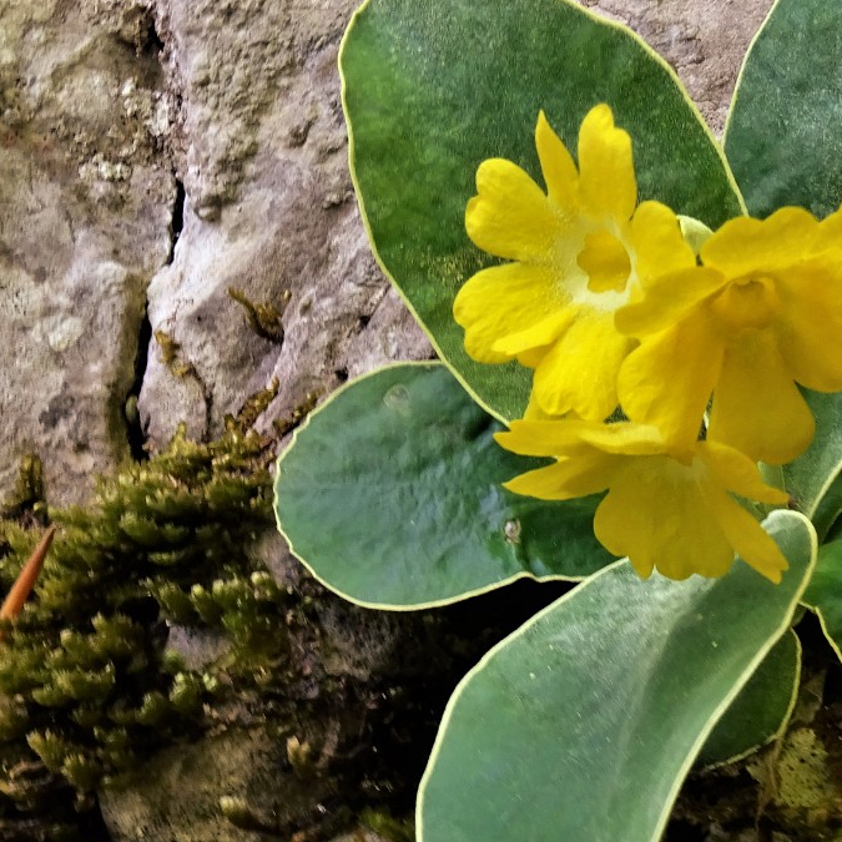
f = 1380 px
Prompt: What's the biggest dimension of the yellow flower near (563, 266)? (Unit: inches)
Response: About 1.0 in, I think.

Prompt: What's the biggest dimension of the flower petal near (760, 402)? (Unit: inches)
Response: About 0.4 in, I think.

Prompt: What's the minimum gripper opening that fits around the yellow flower near (563, 266)? (Unit: inches)
Response: Best guess: 0.7 in.

Prompt: Could you tell me the width of the flower petal near (760, 402)? (Unit: inches)
Response: My estimate is 0.3 in.

